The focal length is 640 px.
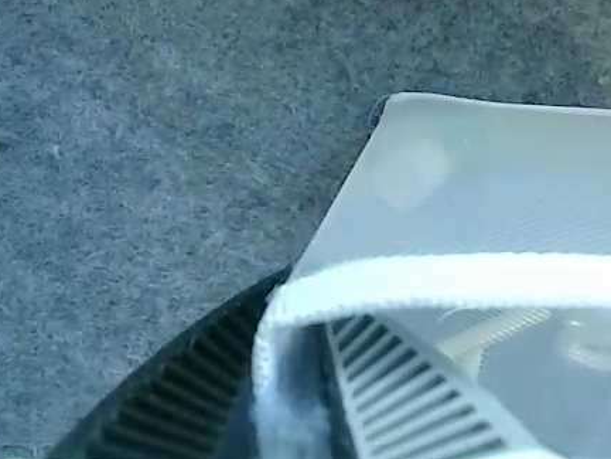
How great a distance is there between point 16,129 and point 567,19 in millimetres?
250

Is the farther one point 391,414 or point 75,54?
point 75,54

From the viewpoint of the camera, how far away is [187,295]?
11.11 inches

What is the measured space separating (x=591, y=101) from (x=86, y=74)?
226mm

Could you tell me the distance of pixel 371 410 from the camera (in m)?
0.097

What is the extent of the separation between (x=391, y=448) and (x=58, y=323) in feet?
0.737

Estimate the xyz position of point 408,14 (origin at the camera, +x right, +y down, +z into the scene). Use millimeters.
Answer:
(46, -97, 283)

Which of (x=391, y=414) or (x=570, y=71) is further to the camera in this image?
(x=570, y=71)

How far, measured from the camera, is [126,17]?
0.906 ft

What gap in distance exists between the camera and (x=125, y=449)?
0.088 m

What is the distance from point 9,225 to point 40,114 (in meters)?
0.050

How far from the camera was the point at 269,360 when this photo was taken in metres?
0.111

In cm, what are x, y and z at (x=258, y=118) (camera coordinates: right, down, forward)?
(-2.1, -4.9, 28.1)

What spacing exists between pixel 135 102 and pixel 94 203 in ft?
0.154

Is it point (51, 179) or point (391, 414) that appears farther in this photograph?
point (51, 179)

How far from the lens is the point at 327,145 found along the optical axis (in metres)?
0.283

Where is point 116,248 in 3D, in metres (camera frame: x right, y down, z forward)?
(-0.082, 0.008, 0.280)

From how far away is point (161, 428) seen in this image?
0.093 metres

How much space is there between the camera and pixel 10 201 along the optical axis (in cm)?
27.6

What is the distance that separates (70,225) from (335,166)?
4.65 inches

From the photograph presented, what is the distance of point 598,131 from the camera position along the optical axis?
28.1 cm
